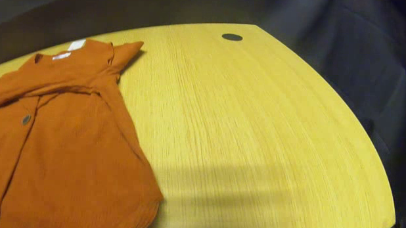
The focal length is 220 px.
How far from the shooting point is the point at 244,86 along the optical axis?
0.359 metres

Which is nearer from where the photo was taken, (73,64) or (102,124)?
(102,124)

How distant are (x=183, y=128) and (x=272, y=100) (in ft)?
0.524

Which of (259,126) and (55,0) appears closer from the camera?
(259,126)

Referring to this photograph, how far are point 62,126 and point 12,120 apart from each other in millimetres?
126

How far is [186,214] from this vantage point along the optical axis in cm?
18.3

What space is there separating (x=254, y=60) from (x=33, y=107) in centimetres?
45.2

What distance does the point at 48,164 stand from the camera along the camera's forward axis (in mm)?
203

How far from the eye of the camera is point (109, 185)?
197 mm

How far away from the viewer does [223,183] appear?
0.215 metres

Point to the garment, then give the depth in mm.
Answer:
(50, 169), 197 mm

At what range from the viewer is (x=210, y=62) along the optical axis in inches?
16.52

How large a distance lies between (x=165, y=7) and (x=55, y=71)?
39.3 centimetres

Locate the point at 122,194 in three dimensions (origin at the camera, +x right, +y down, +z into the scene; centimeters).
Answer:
(-8.0, 9.4, 19.1)

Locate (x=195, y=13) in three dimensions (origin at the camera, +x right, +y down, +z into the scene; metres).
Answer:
(0.007, -0.361, 0.599)

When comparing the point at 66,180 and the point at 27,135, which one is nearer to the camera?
the point at 66,180

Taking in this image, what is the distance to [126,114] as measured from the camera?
282 mm

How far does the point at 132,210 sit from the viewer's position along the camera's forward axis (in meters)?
0.177
